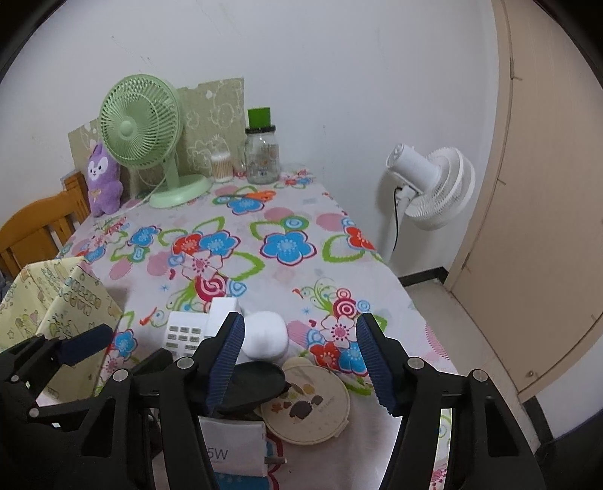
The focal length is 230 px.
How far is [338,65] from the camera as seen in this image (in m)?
0.487

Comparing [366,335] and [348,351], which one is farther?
[348,351]

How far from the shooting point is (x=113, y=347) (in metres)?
0.195

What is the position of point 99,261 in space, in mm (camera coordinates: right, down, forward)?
(-382, 7, 320)

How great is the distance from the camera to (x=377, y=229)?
90.0cm

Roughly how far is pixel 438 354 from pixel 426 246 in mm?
1004

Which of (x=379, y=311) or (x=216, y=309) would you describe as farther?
(x=379, y=311)

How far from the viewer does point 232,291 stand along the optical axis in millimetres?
272

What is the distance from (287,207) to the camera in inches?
17.16

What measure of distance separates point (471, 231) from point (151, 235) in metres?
1.303

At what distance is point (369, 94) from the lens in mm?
561

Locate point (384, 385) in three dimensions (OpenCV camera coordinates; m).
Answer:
(0.031, 0.046, 0.071)

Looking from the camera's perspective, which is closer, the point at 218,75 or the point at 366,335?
the point at 366,335

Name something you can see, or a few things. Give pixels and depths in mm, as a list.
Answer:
- round tin [307, 409]: 158 mm

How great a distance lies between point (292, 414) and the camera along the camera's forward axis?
0.155 m

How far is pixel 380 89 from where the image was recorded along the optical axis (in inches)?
21.75

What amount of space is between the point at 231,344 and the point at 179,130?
17.48 inches

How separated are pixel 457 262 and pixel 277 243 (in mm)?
1186
